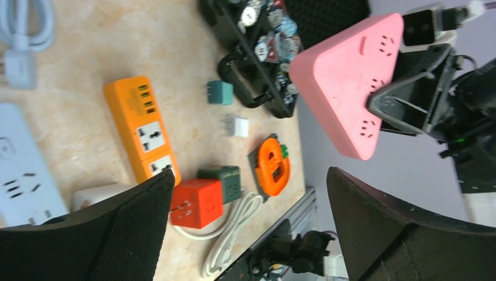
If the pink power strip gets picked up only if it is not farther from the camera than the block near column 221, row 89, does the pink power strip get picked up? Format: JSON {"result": "yes"}
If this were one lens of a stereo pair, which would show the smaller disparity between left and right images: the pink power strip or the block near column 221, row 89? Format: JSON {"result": "the block"}
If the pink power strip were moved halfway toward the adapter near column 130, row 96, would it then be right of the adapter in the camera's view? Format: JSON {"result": "yes"}
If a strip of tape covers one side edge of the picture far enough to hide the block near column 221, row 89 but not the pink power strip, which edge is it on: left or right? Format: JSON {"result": "left"}
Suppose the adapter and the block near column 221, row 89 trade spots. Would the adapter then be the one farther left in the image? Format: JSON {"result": "no"}
